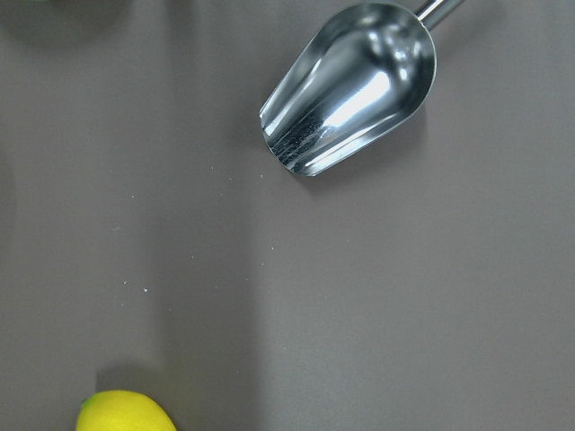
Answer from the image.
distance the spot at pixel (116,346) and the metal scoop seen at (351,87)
about 11.7 in
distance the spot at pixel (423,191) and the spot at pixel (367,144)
about 2.6 in
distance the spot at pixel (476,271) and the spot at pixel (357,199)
about 4.5 in
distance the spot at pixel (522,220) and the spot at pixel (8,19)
about 19.0 in
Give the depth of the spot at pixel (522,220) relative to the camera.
about 13.5 in
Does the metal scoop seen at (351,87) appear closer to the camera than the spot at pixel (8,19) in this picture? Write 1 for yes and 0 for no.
1
